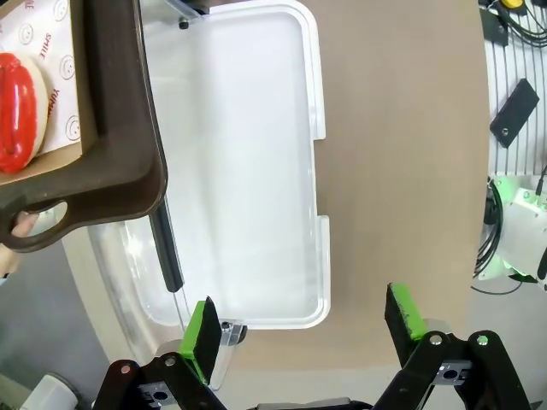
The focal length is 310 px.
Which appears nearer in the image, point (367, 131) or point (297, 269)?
point (367, 131)

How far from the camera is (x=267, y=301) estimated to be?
1.487 ft

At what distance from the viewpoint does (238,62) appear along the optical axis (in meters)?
0.357

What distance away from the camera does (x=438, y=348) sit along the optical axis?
3.26 inches

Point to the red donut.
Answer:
(17, 112)

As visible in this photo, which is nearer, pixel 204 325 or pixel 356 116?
pixel 204 325

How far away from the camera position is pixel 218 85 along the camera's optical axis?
36.9 centimetres

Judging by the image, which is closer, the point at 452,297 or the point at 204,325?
the point at 204,325

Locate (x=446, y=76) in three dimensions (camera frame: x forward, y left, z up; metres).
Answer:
(0.346, -0.235, 0.179)

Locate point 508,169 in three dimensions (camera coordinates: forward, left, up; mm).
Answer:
(504, -484, 82)

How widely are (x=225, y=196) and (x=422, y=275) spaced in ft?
1.060

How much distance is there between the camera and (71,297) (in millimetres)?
1673

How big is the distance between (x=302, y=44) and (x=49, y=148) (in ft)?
0.978

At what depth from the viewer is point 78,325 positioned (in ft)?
5.732

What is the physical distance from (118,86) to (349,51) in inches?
11.69

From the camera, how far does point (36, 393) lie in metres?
1.767

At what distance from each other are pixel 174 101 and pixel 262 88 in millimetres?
118

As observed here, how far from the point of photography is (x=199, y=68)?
0.362m
